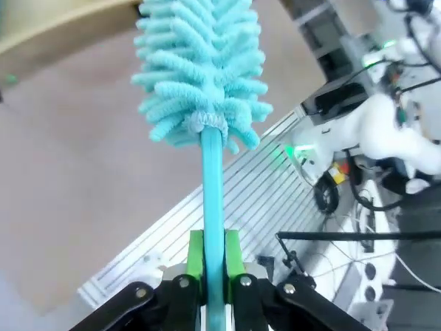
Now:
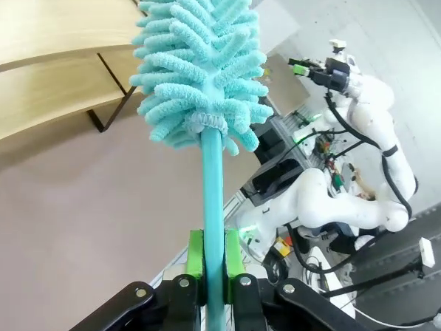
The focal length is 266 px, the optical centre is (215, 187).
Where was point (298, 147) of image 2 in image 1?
[365, 72]
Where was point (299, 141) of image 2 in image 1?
[368, 66]
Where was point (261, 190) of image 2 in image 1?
[322, 110]
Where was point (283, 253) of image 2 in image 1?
[336, 180]
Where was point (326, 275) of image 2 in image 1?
[375, 213]
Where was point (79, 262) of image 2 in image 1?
[114, 168]
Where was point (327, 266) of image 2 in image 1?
[378, 203]
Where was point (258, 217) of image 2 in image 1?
[316, 137]
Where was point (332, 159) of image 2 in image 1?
[398, 92]
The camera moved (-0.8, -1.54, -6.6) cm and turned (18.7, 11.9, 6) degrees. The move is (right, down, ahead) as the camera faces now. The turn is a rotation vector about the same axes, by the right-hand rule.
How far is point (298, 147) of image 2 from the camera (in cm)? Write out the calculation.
Match in image 1: (365, 72)
Lens distortion: too large to triangulate
Depth: about 202.5 cm
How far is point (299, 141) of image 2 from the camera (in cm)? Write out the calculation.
Match in image 1: (368, 66)
Lens distortion: too large to triangulate
Depth: about 202.0 cm
